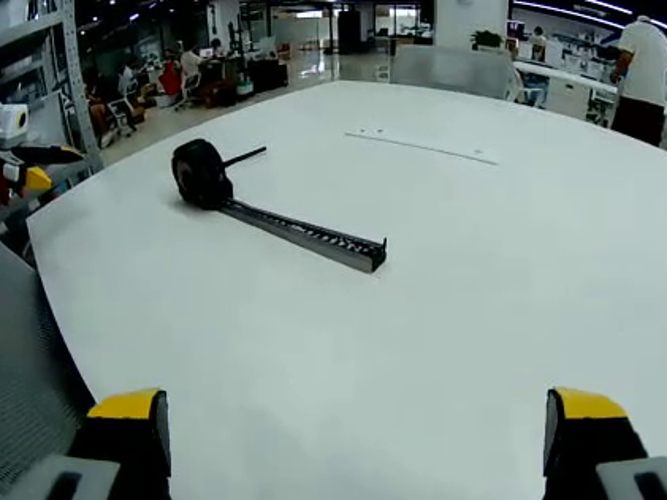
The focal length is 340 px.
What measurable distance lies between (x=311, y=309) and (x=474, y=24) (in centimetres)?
558.3

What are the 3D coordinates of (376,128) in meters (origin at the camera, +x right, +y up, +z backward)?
(0.087, 0.251, -0.660)

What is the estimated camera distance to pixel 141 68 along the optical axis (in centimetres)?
451.8

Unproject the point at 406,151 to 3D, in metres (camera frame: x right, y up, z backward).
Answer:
(0.124, 0.170, -0.548)

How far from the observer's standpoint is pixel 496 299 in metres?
0.264

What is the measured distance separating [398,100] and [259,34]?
5.749 m

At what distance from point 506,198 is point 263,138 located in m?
0.478

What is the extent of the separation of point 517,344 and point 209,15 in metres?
7.023

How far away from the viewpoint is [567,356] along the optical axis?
20.6cm

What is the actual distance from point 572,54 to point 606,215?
5072 mm

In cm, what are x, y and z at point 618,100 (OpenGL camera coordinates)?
(219.8, 115.6, -169.6)

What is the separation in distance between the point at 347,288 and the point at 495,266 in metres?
0.145

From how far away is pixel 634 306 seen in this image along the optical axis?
228 mm

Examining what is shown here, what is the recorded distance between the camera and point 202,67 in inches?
167.92

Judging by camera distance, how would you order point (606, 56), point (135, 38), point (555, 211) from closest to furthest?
1. point (555, 211)
2. point (606, 56)
3. point (135, 38)

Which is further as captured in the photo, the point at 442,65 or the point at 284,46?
the point at 284,46

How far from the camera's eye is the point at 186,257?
1.133ft

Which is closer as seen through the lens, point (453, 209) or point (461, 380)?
point (461, 380)

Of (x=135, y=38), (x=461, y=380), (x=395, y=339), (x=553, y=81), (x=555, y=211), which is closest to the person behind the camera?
(x=461, y=380)

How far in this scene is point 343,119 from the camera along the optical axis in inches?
28.66

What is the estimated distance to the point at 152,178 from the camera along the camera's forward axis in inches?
21.39

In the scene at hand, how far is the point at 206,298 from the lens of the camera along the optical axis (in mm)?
293

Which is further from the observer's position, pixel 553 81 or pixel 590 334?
pixel 553 81
